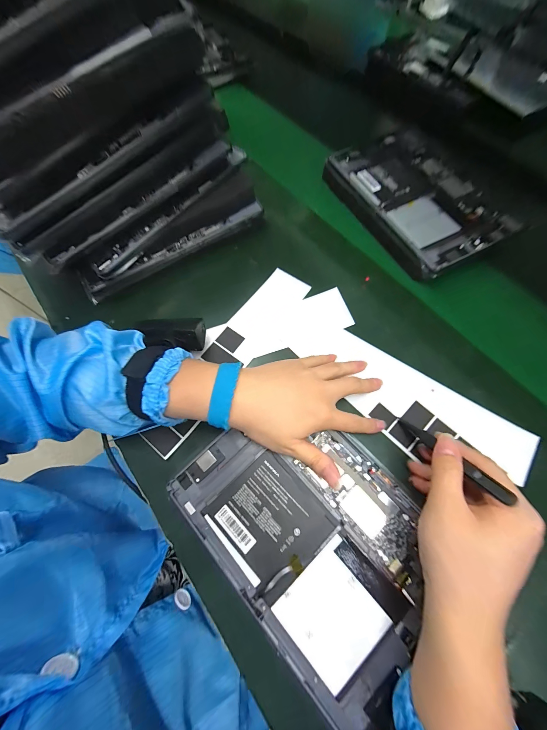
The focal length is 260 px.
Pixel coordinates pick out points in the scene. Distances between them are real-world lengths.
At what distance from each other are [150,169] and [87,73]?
0.292 feet

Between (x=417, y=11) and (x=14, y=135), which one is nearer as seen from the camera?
(x=14, y=135)

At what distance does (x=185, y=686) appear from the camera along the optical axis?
0.762 feet

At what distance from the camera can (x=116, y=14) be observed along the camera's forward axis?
0.200 m

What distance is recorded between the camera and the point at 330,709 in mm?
202

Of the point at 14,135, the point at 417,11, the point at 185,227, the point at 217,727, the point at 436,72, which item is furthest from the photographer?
the point at 417,11

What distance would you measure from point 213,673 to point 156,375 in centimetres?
29.5

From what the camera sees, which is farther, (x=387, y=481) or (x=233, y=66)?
(x=233, y=66)

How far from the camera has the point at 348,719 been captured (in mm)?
201

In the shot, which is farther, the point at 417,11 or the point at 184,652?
the point at 417,11

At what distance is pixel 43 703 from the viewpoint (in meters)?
0.153

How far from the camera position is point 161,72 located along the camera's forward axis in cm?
23.2

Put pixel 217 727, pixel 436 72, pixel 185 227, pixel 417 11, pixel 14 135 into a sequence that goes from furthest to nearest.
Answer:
pixel 417 11
pixel 436 72
pixel 185 227
pixel 217 727
pixel 14 135

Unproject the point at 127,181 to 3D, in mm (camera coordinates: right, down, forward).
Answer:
(-156, -195, 281)

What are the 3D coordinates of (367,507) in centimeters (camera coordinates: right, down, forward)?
(8.9, 13.4, 24.8)

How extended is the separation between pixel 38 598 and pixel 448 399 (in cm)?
38.8

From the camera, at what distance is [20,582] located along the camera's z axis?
0.173m

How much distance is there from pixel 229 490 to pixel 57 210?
0.322 meters

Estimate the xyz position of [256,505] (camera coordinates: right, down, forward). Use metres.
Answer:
(-0.016, 0.134, 0.252)

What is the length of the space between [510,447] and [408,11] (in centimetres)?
104.3

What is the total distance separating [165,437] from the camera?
0.291m

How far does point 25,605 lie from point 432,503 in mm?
289

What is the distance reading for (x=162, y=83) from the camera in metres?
0.238
